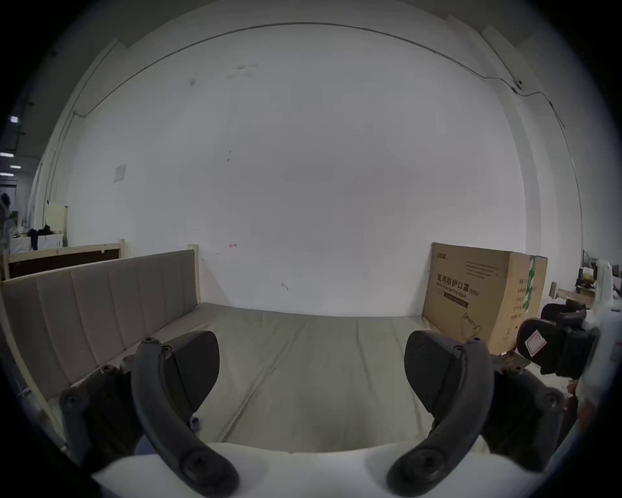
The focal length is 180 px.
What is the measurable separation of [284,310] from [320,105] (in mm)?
1344

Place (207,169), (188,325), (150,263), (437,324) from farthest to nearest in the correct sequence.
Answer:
(207,169) > (437,324) > (188,325) > (150,263)

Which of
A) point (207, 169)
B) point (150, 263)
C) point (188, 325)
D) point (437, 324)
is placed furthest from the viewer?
point (207, 169)

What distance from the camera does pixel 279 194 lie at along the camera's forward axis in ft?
3.37

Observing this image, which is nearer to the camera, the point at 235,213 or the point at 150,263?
the point at 150,263

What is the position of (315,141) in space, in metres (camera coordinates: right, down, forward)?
(0.027, -0.654, 0.995)

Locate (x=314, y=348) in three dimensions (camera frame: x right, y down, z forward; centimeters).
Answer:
(1.2, 41.9, 71.0)

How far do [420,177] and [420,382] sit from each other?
4.078ft

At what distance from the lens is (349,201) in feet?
3.35

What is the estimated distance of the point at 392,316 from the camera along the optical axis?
1.06m

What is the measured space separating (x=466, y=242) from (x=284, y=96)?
5.318 ft

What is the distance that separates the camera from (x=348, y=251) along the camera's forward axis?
1.04 m

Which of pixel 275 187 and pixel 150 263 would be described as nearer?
pixel 150 263

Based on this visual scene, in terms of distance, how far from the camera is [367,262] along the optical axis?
41.10 inches

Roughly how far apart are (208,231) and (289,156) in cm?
68.7

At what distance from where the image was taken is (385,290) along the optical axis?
1.05m

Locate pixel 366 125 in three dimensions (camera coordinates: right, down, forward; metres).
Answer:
(0.352, -0.798, 0.974)

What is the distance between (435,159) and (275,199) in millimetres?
1108

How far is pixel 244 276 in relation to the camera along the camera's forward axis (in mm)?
1070

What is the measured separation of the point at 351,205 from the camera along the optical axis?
1021 mm

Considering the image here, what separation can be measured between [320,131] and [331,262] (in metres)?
0.81

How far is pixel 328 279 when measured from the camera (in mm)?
1057
